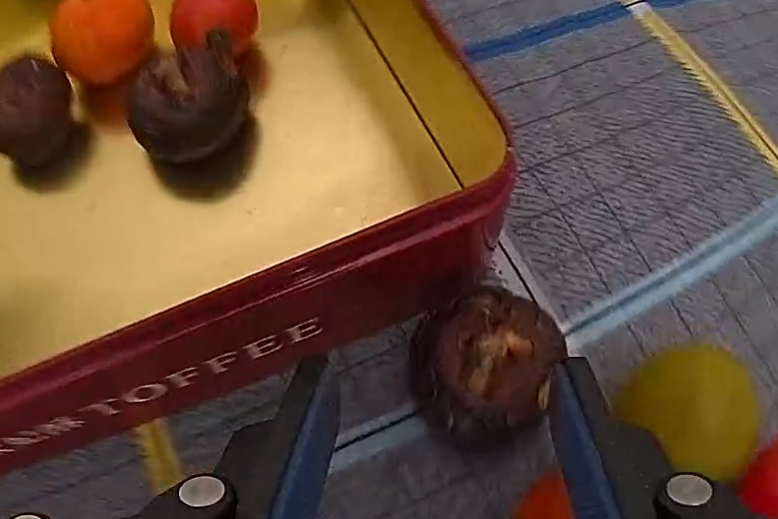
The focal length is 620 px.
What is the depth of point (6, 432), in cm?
11.0
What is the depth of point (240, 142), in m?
0.190
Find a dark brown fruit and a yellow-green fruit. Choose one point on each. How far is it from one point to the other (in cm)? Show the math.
Dark brown fruit: at (488, 367), depth ≈ 13.4 cm
Yellow-green fruit: at (693, 409), depth ≈ 12.6 cm
Difference in the image plane ≈ 4.7 cm
Depth difference = 13.4 - 12.6 = 0.8 cm
Straight-line distance = √(difference in the image plane² + depth difference²) = √(4.7² + 0.8²) = 4.8 cm
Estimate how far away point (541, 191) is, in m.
0.189
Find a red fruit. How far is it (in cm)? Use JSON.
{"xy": [214, 16], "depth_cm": 18.7}
